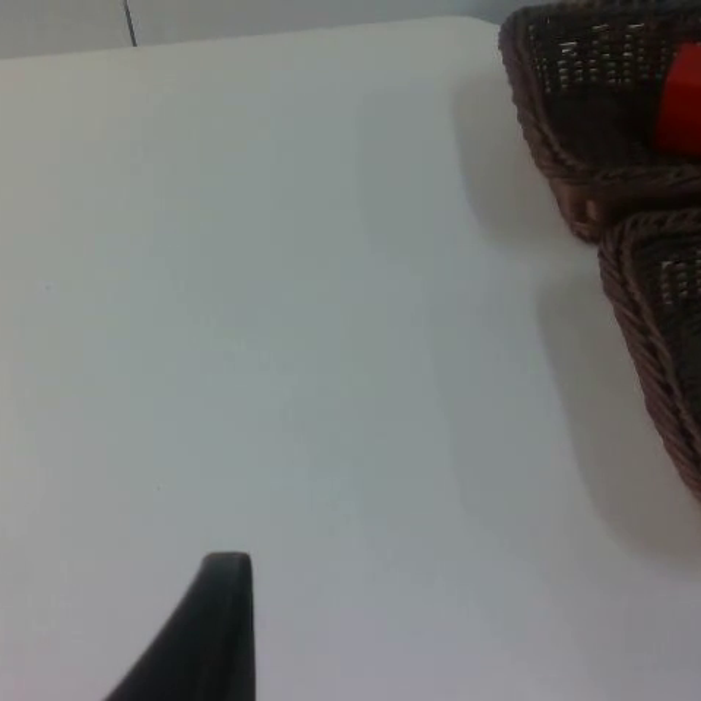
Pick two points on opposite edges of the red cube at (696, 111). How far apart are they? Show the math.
True size ≈ 6.9 cm
Opposite edges: (696, 44), (696, 156)
Size in pixels = 156 - 44 = 112 px
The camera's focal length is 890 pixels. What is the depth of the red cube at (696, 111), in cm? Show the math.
Distance from the camera = focal length × true size / size in pixels = 890 × 6.9 / 112 = 54.8 cm
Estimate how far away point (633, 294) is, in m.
0.443
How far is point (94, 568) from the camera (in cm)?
43.9
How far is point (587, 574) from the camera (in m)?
0.420
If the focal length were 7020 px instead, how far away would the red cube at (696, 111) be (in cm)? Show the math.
Distance from the camera = focal length × true size / size in pixels = 7020 × 6.9 / 112 = 432.5 cm
